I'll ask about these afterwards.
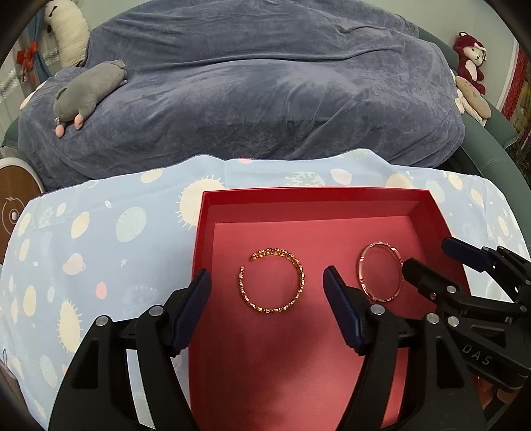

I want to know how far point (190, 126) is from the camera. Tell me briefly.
The photo places point (190, 126) at a depth of 564 mm.
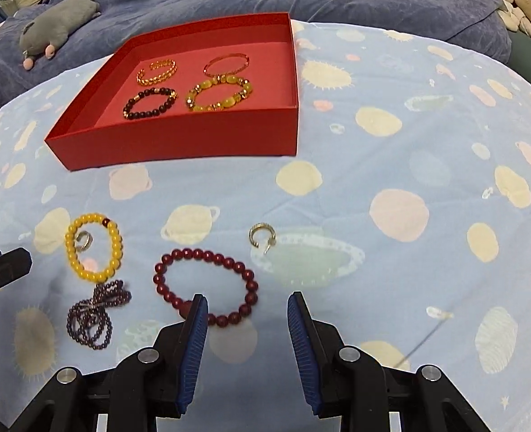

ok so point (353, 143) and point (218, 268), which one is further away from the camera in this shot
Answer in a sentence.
Comparing how far point (353, 143) and point (218, 268) are from the camera, the farther is point (353, 143).
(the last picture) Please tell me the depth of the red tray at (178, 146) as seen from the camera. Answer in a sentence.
Judging by eye, the red tray at (178, 146) is 220 mm from the camera.
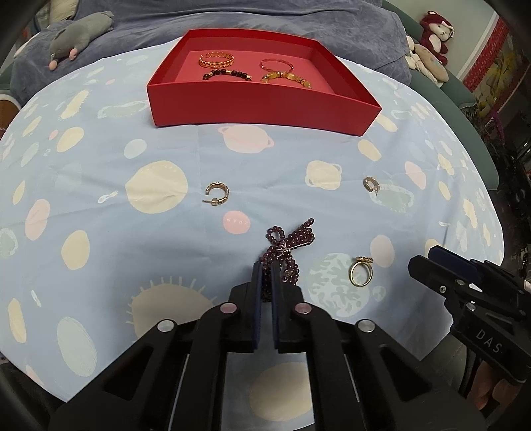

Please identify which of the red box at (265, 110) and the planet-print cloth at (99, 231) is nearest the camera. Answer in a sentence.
Between the planet-print cloth at (99, 231) and the red box at (265, 110), the nearer to the camera turns out to be the planet-print cloth.
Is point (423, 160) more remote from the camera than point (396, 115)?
no
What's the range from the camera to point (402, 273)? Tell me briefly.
The camera sees point (402, 273) at a depth of 151 mm.
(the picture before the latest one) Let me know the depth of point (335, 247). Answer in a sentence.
The estimated depth of point (335, 247) from the camera is 179 mm.
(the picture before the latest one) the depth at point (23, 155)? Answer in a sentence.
The estimated depth of point (23, 155) from the camera is 285 mm.
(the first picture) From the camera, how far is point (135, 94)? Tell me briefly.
Measured from the camera, point (135, 94) is 555 mm away.
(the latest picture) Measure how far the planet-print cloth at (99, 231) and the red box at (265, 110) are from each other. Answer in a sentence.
The actual distance between the planet-print cloth at (99, 231) and the red box at (265, 110) is close to 181 mm.
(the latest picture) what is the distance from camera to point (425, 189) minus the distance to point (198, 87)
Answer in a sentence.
Behind point (198, 87), at a greater camera distance, sits point (425, 189), by 68 mm.
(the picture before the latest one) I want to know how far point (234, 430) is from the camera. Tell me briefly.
Point (234, 430) sits 123 mm from the camera.
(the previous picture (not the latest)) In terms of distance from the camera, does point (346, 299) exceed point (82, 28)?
no
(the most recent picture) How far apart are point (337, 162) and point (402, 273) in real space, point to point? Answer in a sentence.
The real-world distance between point (337, 162) and point (402, 273) is approximately 125 mm.
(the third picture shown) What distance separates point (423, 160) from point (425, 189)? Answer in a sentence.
A straight line from point (423, 160) to point (425, 189) would be 72 mm long.
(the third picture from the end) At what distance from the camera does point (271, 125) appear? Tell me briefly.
The depth of point (271, 125) is 600 mm.
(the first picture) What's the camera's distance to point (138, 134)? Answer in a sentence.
From where the picture was taken, point (138, 134) is about 546 mm away.
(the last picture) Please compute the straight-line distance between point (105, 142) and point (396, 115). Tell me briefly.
The distance from point (105, 142) to point (396, 115) is 443 mm.
